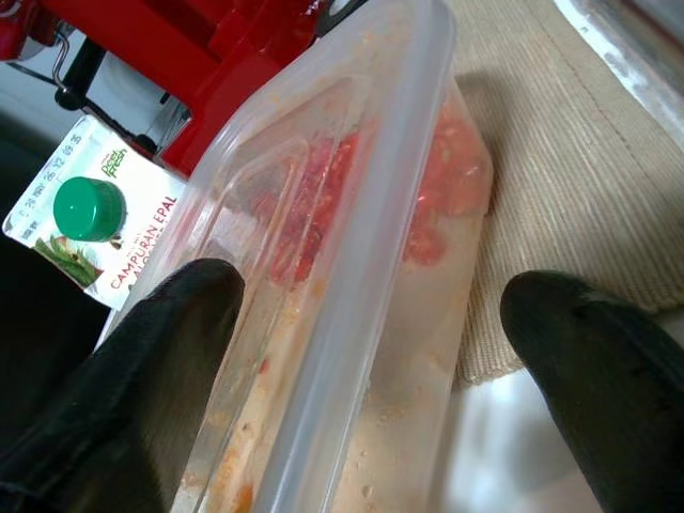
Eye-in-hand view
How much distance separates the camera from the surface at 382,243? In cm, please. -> Looks like 7.6 cm.
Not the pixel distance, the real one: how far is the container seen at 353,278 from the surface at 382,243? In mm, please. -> Straight line: 8 mm.
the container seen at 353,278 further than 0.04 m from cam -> yep
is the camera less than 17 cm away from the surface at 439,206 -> yep
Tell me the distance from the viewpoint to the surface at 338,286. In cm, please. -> Roughly 7.4 cm.
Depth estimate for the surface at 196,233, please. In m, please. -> Estimated at 0.184 m.
